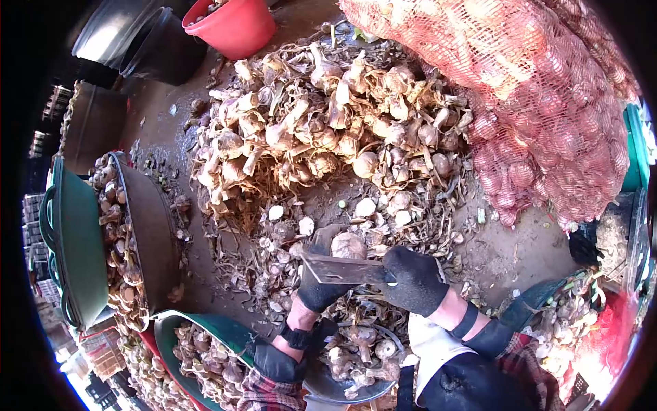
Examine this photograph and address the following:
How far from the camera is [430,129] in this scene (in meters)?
0.386

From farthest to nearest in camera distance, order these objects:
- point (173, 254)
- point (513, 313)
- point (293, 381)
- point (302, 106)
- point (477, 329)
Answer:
point (173, 254), point (513, 313), point (302, 106), point (293, 381), point (477, 329)

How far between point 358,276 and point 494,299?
0.505m

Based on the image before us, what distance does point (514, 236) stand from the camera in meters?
0.444

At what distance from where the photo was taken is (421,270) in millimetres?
249

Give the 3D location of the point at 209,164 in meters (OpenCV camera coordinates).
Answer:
(-0.281, -0.099, 0.370)

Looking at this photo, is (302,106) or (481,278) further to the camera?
(481,278)

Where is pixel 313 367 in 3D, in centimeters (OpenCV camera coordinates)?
(-8.0, 42.2, 45.6)

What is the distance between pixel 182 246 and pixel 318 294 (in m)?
0.578

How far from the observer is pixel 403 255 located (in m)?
0.273

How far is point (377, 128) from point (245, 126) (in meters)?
0.274

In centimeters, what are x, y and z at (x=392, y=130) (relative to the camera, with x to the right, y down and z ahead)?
(9.6, -16.1, 38.5)

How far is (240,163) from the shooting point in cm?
40.1

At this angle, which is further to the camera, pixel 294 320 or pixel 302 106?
pixel 302 106

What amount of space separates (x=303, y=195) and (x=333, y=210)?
8.2cm

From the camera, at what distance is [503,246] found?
450mm

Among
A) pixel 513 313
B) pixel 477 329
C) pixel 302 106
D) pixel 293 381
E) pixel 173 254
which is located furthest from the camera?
pixel 173 254

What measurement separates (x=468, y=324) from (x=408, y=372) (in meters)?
0.198

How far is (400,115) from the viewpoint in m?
0.386

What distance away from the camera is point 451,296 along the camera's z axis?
254mm

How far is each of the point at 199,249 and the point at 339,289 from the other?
528 millimetres

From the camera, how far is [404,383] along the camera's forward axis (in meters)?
0.297

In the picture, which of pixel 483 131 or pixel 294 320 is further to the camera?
pixel 483 131
